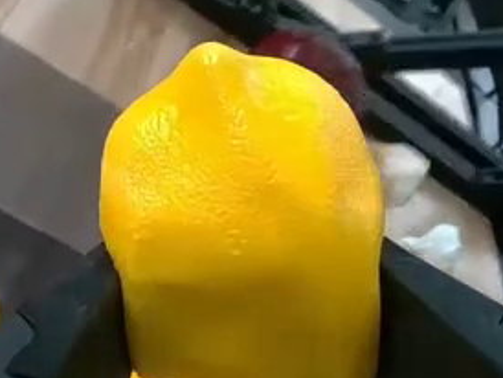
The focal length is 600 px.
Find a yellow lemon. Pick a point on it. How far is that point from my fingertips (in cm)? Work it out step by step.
Where the fingertips would meet: at (247, 268), depth ≈ 11.0 cm
Yellow lemon: at (241, 226), depth ≈ 8.3 cm
Ahead = object depth - fingertip depth = 8.3 - 11.0 = -2.7 cm
Right of the fingertips ≈ -0.3 cm
Down from the fingertips ≈ -1.0 cm
Distance = √(ahead² + right² + down²) = √((-2.7)² + (-0.3)² + (-1.0)²) = 2.9 cm
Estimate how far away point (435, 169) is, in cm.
49.5
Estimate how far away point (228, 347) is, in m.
0.089
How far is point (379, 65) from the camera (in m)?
0.434
